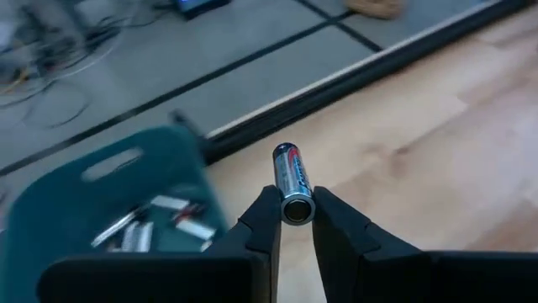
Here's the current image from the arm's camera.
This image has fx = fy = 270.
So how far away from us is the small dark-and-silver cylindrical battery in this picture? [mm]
96mm.

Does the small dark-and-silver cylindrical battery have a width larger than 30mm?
No.

